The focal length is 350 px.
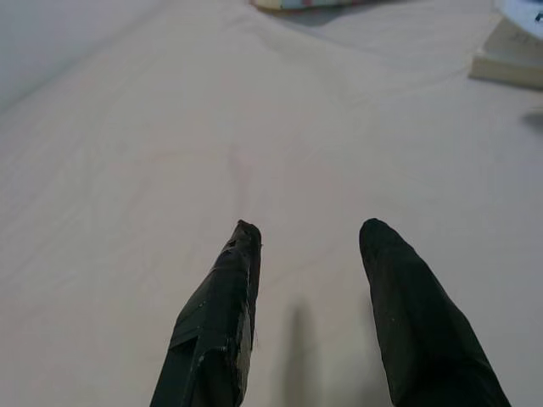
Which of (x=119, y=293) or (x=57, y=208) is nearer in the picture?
(x=119, y=293)

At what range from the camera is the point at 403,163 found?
9.25 inches

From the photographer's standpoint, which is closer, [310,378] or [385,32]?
[310,378]

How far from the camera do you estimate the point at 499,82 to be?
242mm

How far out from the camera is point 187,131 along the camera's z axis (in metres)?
0.370

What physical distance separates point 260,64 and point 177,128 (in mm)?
120

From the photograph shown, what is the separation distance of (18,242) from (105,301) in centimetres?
18.7

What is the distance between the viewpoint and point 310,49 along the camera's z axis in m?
0.369

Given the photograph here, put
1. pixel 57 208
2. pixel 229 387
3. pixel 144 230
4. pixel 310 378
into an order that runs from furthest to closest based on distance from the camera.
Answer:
1. pixel 57 208
2. pixel 144 230
3. pixel 310 378
4. pixel 229 387

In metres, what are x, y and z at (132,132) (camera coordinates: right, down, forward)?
(-0.173, -0.087, 0.421)

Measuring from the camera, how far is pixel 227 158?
31.3cm

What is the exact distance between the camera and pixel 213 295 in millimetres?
70

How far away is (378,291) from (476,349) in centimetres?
2.7

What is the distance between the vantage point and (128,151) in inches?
15.63

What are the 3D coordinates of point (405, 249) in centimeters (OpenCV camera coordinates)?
(3.2, 1.1, 8.5)

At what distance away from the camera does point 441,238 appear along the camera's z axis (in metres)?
0.195

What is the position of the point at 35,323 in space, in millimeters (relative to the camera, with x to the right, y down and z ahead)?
(-200, 100, 288)

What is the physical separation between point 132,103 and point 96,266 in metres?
0.265

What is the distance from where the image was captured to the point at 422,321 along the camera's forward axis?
0.066 meters

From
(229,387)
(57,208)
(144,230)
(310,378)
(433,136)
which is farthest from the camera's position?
(57,208)

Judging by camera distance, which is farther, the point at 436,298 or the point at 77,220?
the point at 77,220

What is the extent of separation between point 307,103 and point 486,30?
0.500 ft

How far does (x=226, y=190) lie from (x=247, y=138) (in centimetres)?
5.9
